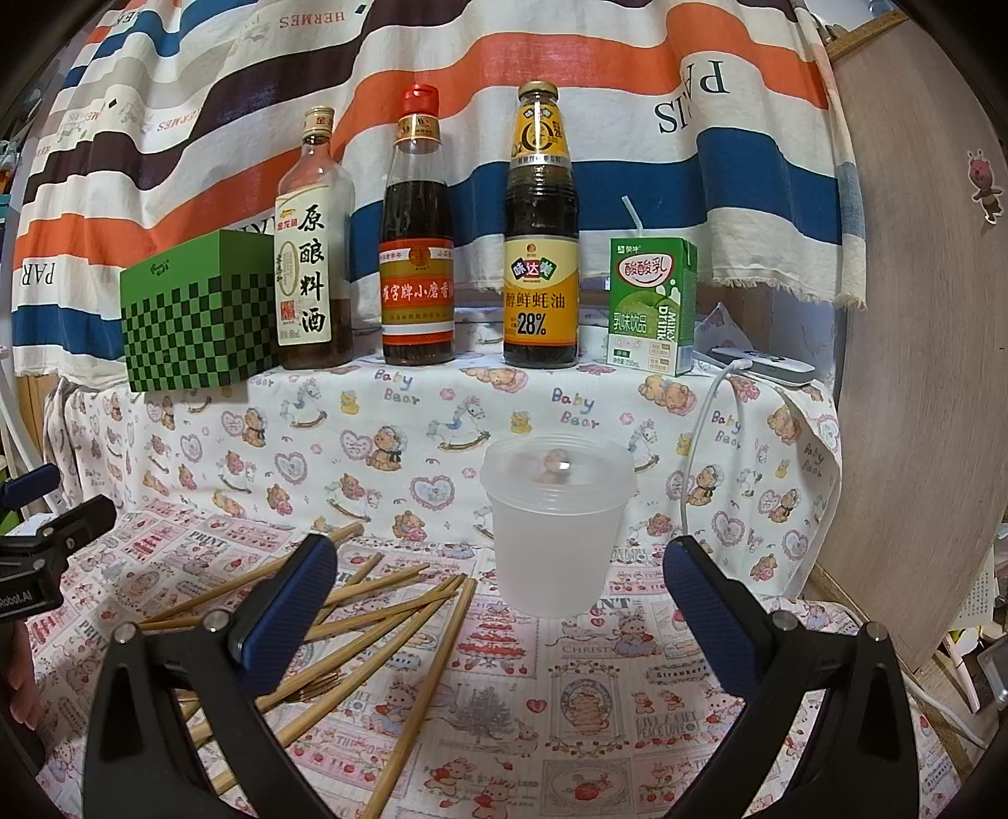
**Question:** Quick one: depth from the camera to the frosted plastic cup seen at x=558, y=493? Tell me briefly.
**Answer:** 7.7 in, roughly.

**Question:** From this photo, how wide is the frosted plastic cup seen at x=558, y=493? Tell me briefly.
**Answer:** Just about 2.9 in.

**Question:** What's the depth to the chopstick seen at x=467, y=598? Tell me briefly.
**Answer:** The depth is 9.6 in.

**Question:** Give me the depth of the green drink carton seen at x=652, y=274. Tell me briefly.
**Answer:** About 10.4 in from the camera.

